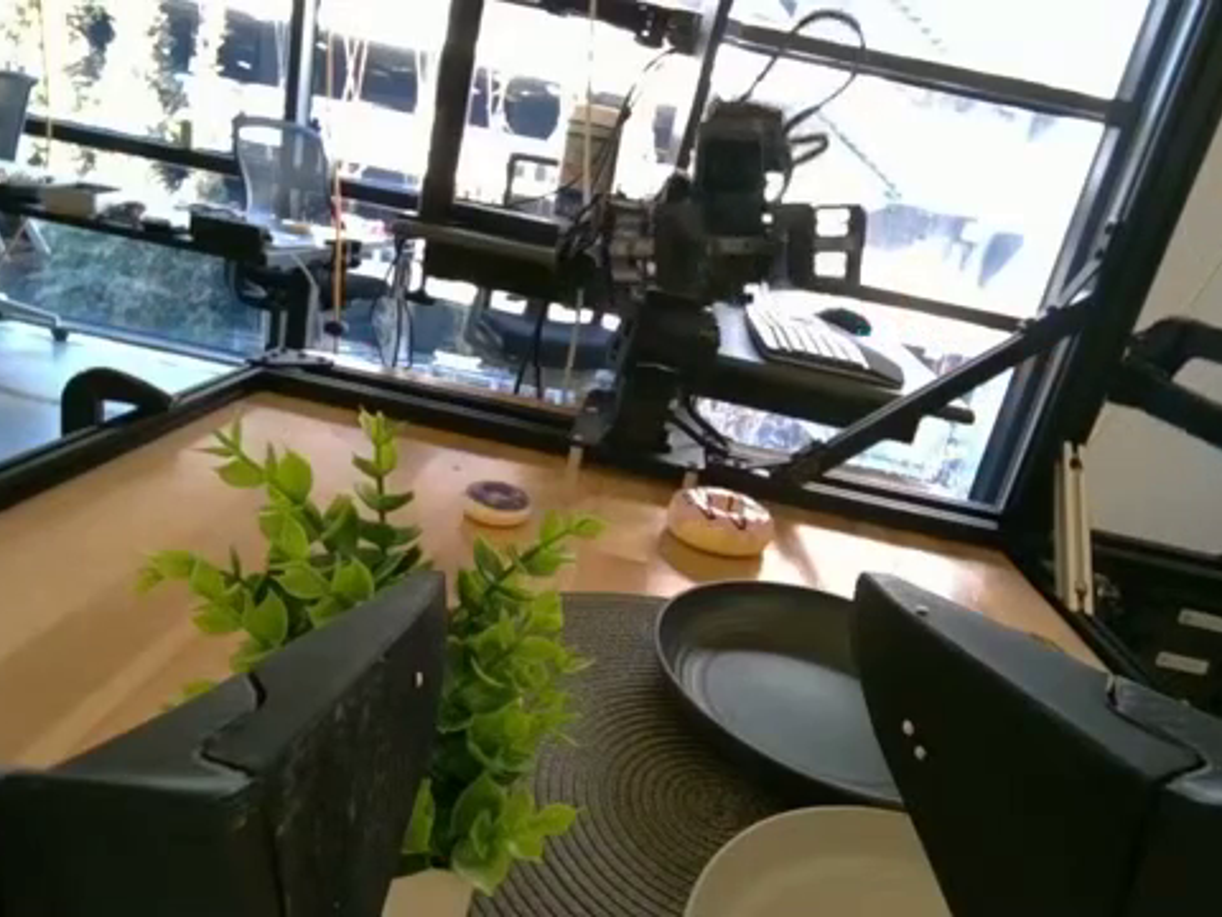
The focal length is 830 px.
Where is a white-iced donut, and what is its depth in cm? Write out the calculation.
Pixel: (719, 520)
Opposite edges: (667, 511), (772, 532)
Size in the image = √((772 - 667)² + (532 - 511)²) = 107 px
True size ≈ 8.1 cm
Distance = focal length · true size / size in the image = 830 · 8.1 / 107 = 62.8 cm
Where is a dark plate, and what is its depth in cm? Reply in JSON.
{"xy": [754, 638], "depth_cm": 49.3}
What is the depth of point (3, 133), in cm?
344.0
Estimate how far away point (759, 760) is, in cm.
36.7
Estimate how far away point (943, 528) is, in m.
0.775
